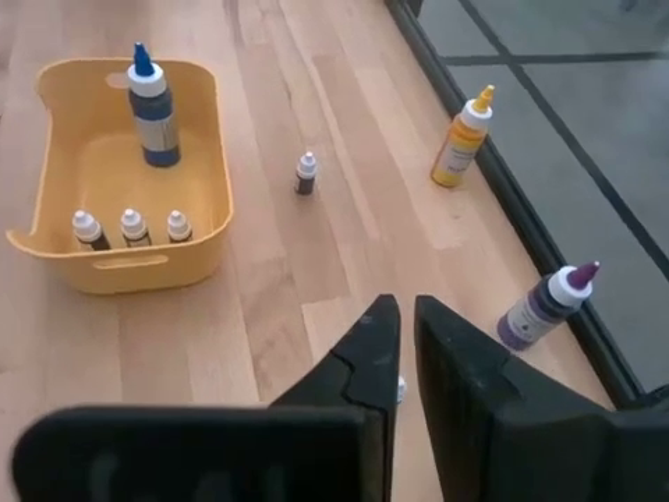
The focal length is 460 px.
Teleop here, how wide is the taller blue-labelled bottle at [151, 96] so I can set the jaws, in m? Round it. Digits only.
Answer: 0.03
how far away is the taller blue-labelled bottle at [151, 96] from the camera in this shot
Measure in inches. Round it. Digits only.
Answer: 15
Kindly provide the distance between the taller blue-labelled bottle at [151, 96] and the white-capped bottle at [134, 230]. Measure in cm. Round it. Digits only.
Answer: 11
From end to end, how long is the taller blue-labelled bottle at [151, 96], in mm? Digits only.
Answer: 111
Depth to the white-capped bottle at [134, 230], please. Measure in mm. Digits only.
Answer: 352
